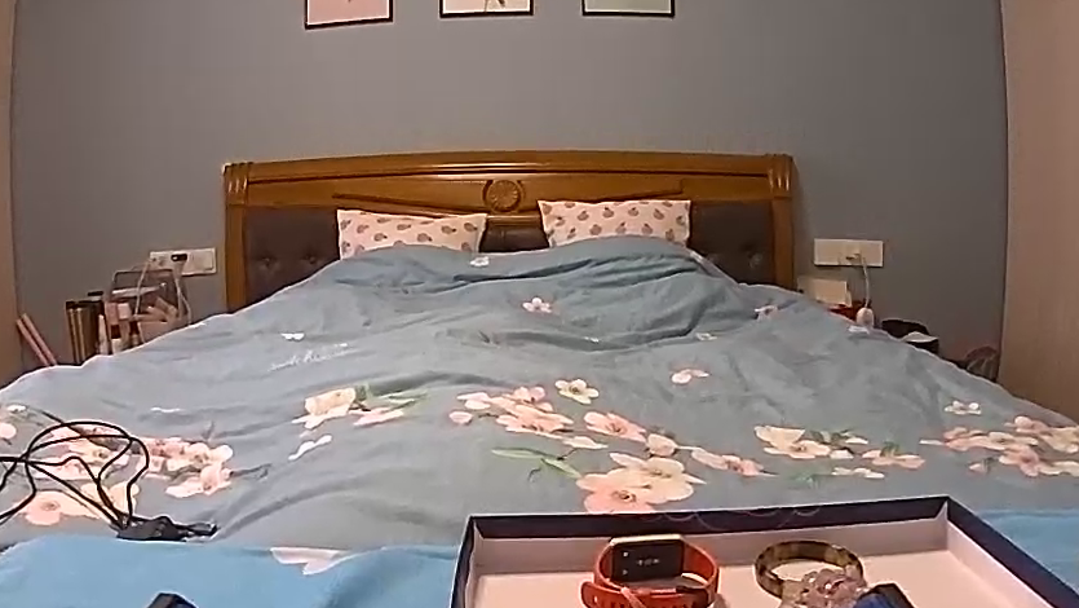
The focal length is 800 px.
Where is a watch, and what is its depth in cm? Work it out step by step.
Location: (670, 568)
Edges: (593, 572), (717, 582)
Span in pixels = sqrt((717 - 593)**2 + (582 - 572)**2) = 124 px
Physical span ~ 6.8 cm
Distance = focal length * physical span / span in pixels = 800 * 6.8 / 124 = 43.9 cm
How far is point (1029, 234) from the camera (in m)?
2.323
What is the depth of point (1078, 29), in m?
1.883
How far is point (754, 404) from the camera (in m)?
1.172
